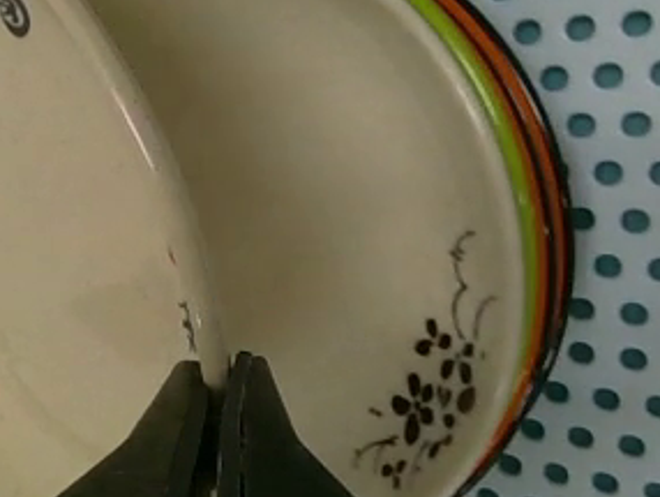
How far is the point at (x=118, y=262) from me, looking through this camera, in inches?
6.7 inches
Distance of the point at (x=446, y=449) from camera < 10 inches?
Yes
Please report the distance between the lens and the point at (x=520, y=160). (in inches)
6.9 inches
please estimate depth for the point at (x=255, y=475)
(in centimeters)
9.3 centimeters
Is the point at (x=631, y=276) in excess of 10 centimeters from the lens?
Yes
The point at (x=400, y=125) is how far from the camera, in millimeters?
180 millimeters
